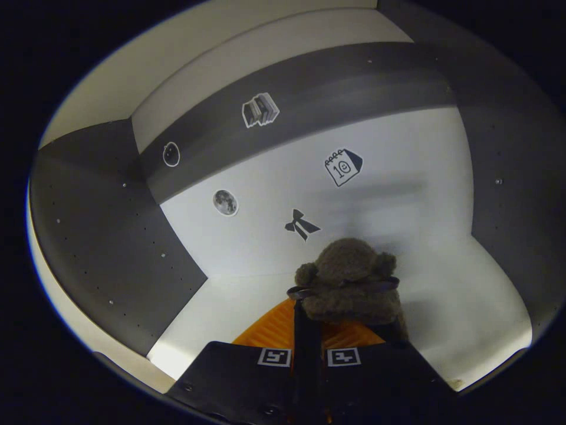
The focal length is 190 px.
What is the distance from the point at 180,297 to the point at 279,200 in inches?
10.90

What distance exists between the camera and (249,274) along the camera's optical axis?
31.4cm

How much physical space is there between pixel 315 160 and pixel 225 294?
0.28 meters

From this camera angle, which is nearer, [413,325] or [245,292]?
[413,325]

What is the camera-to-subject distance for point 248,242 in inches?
11.09

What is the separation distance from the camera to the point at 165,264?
28.6 cm

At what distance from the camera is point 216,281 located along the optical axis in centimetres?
33.7

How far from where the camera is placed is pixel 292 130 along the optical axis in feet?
0.66

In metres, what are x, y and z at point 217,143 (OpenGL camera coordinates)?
(-0.092, 0.107, -0.231)

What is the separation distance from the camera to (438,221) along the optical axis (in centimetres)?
18.4

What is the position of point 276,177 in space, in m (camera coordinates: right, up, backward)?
(-0.008, 0.049, -0.228)

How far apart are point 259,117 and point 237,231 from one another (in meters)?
0.18

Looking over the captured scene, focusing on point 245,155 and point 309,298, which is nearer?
point 309,298

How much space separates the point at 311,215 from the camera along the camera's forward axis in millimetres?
236

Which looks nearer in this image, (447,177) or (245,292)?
(447,177)

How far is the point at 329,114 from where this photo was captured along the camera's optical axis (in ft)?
0.59
